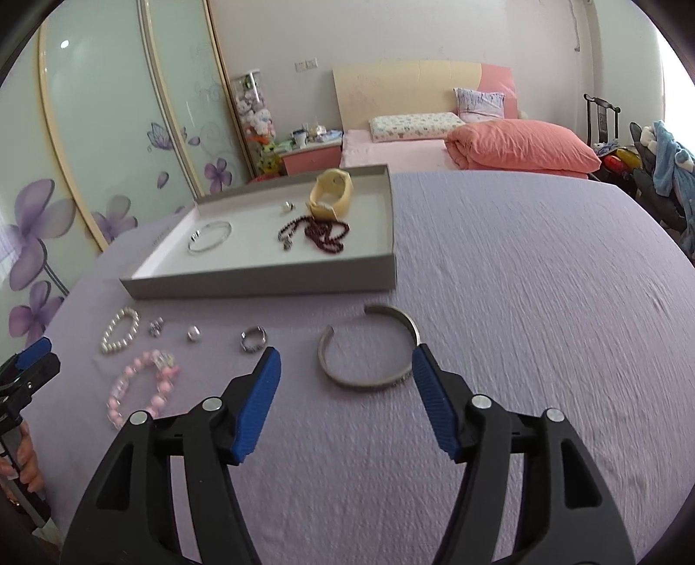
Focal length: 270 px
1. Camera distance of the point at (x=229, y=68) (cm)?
151.8cm
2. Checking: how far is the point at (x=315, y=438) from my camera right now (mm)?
132mm
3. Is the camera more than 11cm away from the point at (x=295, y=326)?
yes
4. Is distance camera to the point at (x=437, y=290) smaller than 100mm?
no
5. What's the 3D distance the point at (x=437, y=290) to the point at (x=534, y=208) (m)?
0.200m
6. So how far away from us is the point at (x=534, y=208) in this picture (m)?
0.263m
